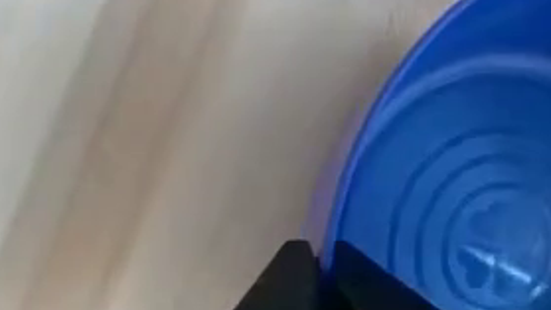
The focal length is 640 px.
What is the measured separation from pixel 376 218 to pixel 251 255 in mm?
29

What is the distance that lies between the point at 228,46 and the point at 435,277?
71 mm

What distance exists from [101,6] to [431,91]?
7.5cm

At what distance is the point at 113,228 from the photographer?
140mm

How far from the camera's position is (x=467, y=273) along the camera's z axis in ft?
0.491

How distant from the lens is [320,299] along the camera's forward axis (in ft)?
0.298

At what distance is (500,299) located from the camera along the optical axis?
5.96 inches

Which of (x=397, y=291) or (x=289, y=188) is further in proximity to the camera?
(x=289, y=188)

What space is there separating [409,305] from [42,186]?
0.089 meters

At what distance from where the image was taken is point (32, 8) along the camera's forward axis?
0.454 feet

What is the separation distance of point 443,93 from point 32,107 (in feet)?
0.295

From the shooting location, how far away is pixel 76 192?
13.9 centimetres

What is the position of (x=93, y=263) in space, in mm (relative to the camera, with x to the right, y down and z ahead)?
(-40, 24, 139)

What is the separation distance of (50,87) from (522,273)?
0.116m

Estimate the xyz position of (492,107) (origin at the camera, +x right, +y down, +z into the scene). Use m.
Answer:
(0.049, -0.011, 0.147)

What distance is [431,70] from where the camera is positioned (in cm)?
14.0

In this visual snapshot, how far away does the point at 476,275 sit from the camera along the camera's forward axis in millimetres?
150

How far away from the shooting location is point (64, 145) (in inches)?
5.47

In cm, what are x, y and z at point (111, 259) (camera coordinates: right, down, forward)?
(-3.6, 2.3, 14.0)

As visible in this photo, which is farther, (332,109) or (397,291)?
(332,109)
